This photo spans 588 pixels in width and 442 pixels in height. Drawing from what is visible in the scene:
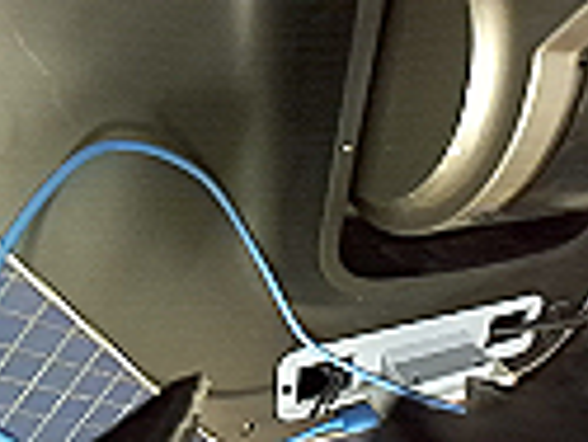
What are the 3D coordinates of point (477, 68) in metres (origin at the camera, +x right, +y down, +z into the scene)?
(0.056, -0.047, 0.134)

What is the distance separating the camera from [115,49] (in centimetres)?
15.7

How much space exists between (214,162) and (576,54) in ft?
0.437

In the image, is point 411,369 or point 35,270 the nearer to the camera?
point 35,270

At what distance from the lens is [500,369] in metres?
0.296

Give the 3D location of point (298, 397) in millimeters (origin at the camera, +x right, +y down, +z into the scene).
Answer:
(3, 111, 263)

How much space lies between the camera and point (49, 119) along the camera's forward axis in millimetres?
156

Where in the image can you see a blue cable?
(195,171)

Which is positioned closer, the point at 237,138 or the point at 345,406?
the point at 237,138

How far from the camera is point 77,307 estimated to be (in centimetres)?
18.6

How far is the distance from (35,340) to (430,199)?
55.7 cm

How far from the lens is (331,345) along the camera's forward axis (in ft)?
0.849

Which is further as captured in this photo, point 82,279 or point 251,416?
point 251,416

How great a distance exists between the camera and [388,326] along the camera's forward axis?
0.276 metres

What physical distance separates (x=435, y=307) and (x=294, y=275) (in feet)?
0.379

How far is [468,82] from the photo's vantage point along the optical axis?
137mm

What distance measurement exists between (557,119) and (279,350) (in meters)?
0.180

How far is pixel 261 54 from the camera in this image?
17.6 cm
